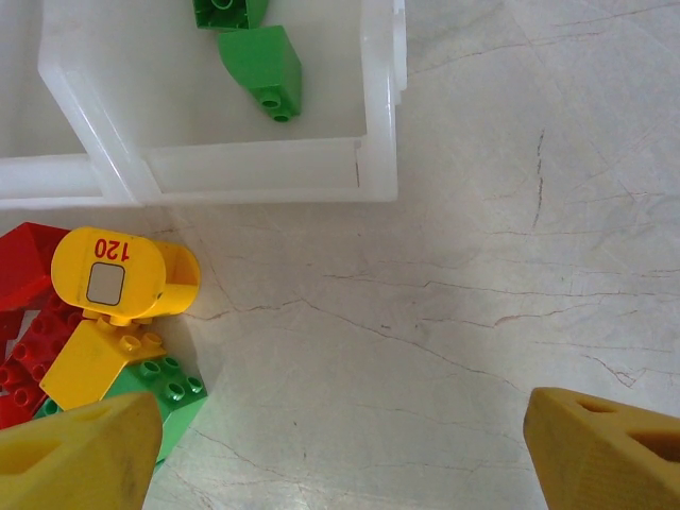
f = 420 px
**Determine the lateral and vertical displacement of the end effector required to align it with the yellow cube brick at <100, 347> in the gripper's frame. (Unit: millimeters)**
The sideways and vertical offset from the gripper's axis to the yellow cube brick at <100, 347> is 110 mm to the left and 50 mm down.

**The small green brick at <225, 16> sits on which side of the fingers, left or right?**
Left, no doubt.

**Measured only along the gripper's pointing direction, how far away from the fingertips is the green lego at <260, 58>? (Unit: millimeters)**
Around 137 mm to go.

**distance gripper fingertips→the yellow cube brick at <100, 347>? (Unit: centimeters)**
The fingertips are 14.8 cm from the yellow cube brick at <100, 347>.

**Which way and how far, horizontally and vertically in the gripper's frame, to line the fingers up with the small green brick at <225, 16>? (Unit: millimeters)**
Aligning the claw with the small green brick at <225, 16> in the end effector's frame takes 58 mm to the left and 89 mm up.

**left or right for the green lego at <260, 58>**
It's left for the green lego at <260, 58>.

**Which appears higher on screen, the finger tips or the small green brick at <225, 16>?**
The small green brick at <225, 16> is higher in the shot.

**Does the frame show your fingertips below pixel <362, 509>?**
No.

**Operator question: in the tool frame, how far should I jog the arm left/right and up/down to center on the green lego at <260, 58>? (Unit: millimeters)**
The sideways and vertical offset from the gripper's axis to the green lego at <260, 58> is 35 mm to the left and 70 mm up.

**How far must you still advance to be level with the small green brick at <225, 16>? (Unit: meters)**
0.176 m or so.

